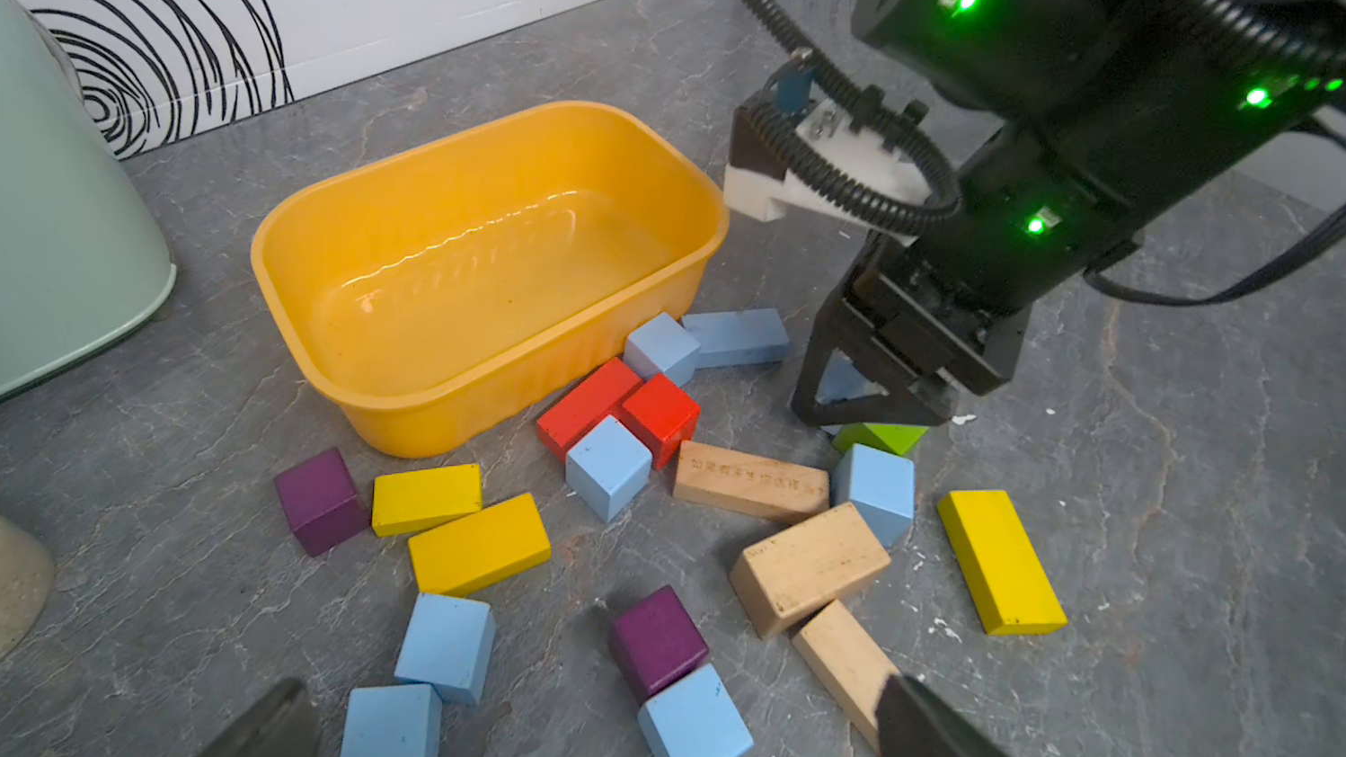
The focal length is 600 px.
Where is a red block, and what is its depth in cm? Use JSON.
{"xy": [567, 423], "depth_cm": 31.5}
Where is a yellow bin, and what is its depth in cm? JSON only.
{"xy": [459, 272], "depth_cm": 39.0}
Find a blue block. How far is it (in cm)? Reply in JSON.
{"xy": [693, 726], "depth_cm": 22.1}
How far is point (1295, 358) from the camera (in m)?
0.38
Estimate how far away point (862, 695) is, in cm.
24.3
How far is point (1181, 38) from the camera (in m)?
0.16
